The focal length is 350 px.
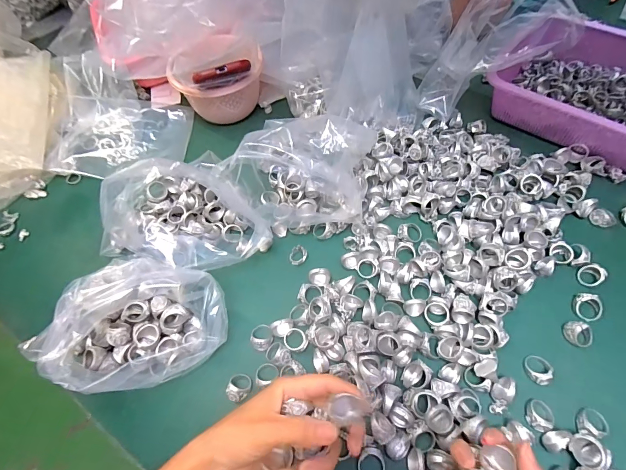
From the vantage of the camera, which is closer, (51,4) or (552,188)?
(552,188)

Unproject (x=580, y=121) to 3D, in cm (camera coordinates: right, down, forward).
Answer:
(37.3, -15.8, 49.5)

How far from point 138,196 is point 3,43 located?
0.503 metres

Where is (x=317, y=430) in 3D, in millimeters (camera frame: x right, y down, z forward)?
(3, 133, 242)

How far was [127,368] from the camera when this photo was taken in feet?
1.184

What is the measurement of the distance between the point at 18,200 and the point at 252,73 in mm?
392

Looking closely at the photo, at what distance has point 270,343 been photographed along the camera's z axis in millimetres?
395

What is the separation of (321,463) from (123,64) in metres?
0.626

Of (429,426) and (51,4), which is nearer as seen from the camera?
(429,426)

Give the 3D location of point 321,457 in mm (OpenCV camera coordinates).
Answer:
(6, 161, 257)

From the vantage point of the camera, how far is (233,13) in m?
0.607

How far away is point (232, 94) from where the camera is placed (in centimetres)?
53.6

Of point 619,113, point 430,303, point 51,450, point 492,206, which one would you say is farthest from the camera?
point 51,450

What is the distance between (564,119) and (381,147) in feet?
0.861

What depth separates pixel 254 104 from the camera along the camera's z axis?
0.595 meters

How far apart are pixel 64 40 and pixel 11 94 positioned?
18.5 centimetres

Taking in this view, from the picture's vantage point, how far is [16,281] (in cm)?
47.2

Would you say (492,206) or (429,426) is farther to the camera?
(492,206)

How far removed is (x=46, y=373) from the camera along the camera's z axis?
314 mm

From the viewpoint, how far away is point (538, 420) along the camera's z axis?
1.107 ft

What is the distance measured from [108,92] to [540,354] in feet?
2.375

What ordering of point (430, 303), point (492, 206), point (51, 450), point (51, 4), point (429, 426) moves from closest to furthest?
point (429, 426)
point (430, 303)
point (492, 206)
point (51, 4)
point (51, 450)

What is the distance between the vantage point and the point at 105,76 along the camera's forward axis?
59.5cm
